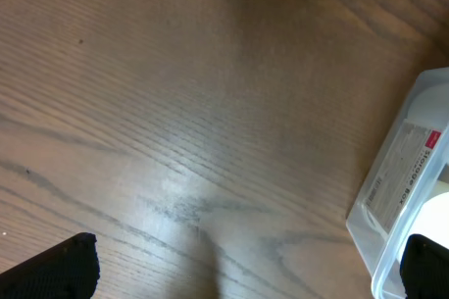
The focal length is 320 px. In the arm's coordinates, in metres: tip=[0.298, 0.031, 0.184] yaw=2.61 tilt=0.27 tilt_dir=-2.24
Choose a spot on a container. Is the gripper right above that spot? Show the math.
Container: pixel (410, 167)
Spot straight below the gripper: (236, 136)
Error right in the picture ≈ 0.120 m
Error up in the picture ≈ -0.009 m
Picture right, in the arm's axes = (cos(yaw), sin(yaw)) = (cos(2.61), sin(2.61)) = (-0.862, 0.507)
Picture up, in the arm's axes = (-sin(yaw), cos(yaw)) = (-0.507, -0.862)
Move = error right × picture right + error up × picture up = 0.120 × (-0.862, 0.507) + (-0.009) × (-0.507, -0.862) = (-0.099, 0.069) m
Target = tip + move = (0.298, 0.031) + (-0.099, 0.069) = (0.199, 0.100) m
Distance to move = √((-0.099)² + 0.069²) = 0.121 m
Lined up (within 0.02 m)? 0.121 ≥ 0.02, so no
